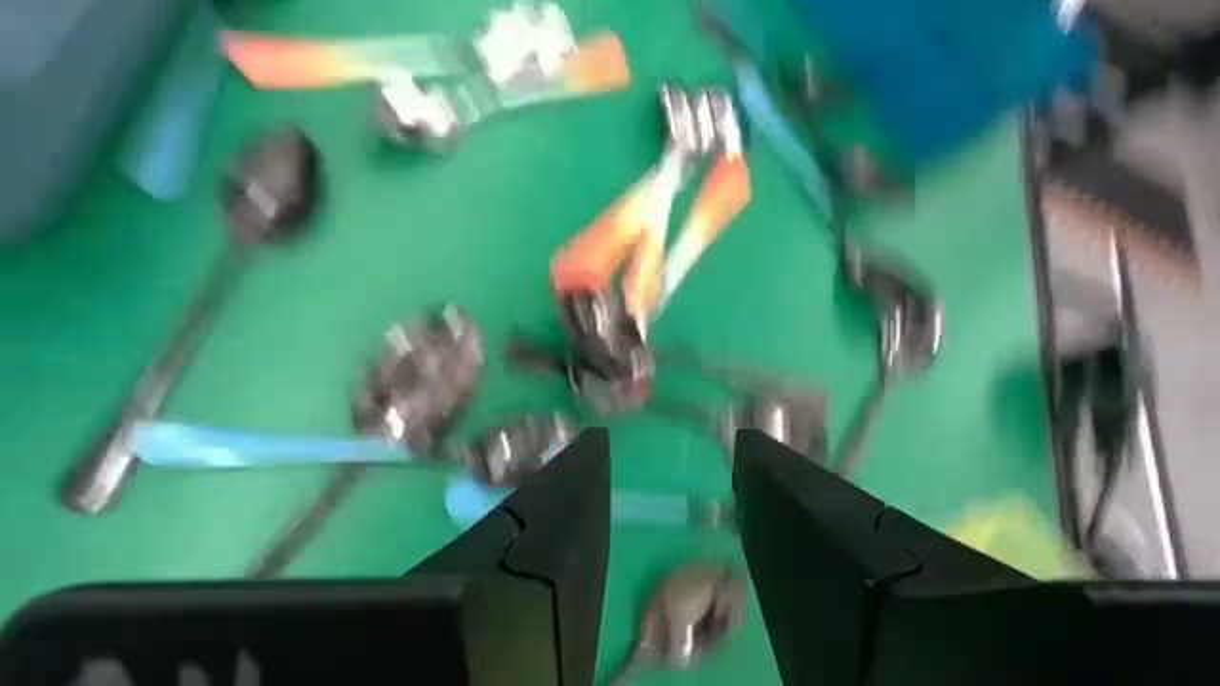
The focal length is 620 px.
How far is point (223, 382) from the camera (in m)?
0.235
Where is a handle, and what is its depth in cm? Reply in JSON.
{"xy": [100, 475], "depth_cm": 21.0}
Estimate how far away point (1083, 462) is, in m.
0.410
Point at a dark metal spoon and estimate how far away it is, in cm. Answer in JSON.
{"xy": [273, 183], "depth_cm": 25.5}
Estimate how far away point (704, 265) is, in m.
0.347
